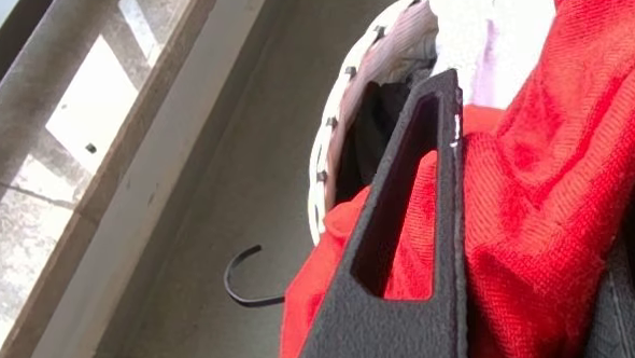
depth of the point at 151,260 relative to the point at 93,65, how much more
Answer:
About 8.4 inches.
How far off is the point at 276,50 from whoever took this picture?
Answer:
About 35.6 inches.
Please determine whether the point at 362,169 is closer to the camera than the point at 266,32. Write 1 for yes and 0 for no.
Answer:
1
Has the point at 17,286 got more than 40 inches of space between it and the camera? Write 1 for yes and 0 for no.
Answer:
0
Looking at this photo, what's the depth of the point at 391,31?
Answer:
About 20.3 inches.
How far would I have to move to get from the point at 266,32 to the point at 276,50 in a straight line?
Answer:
About 1.0 inches.
